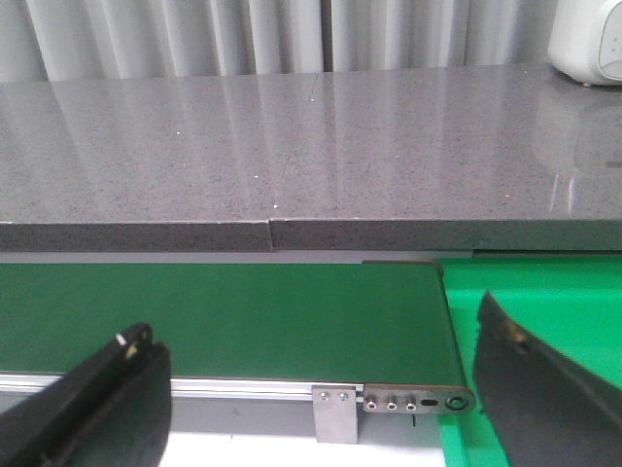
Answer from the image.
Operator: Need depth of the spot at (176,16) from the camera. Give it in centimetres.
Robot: Estimated at 105.8 cm.
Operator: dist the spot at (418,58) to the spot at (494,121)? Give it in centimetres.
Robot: Just about 40.6 cm.
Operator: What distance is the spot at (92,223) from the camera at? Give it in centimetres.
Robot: Around 55.1 cm.
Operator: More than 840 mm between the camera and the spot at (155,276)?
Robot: nope
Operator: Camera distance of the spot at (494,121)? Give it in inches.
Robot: Roughly 29.3 in from the viewpoint.
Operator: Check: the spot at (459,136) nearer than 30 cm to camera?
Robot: nope
